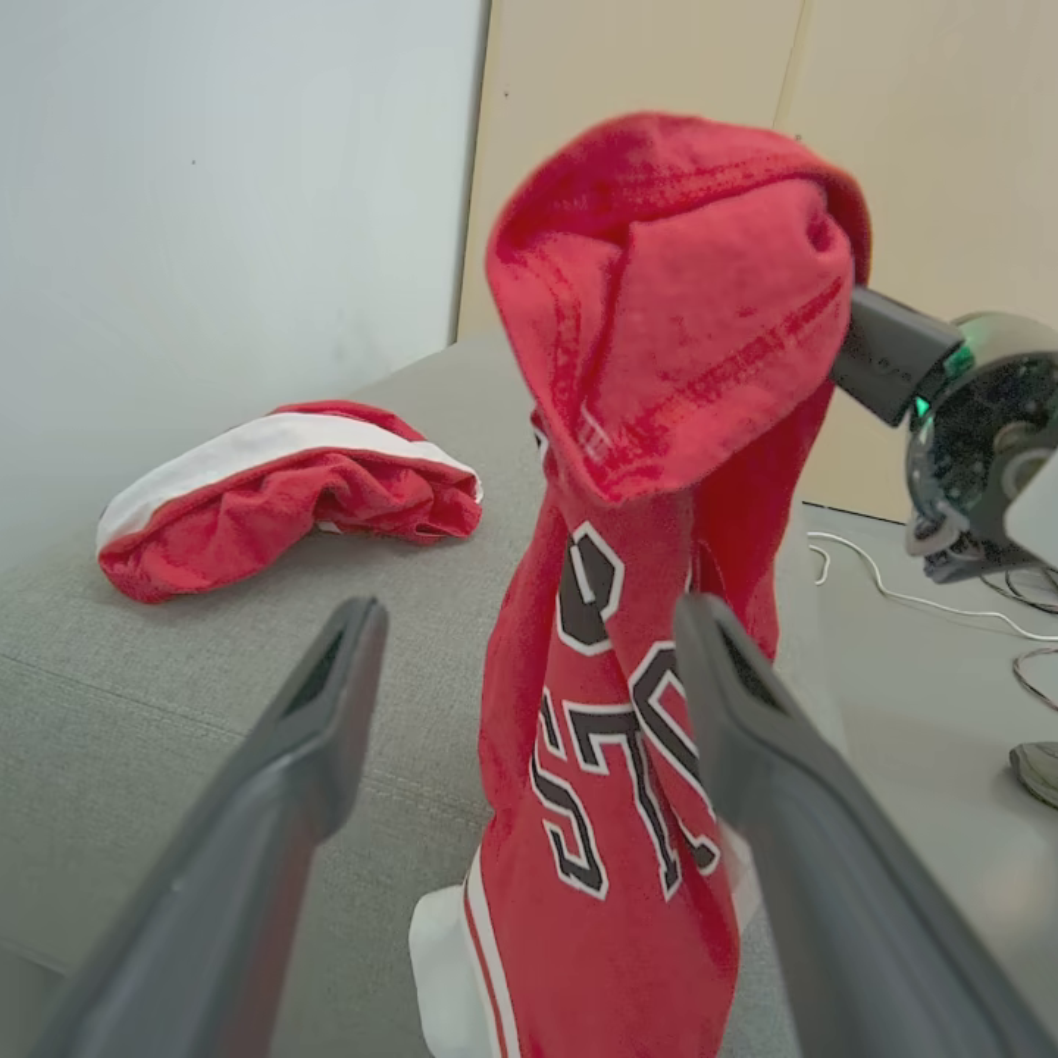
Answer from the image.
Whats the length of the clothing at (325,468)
21.2 cm.
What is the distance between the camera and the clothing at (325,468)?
39.9 cm.
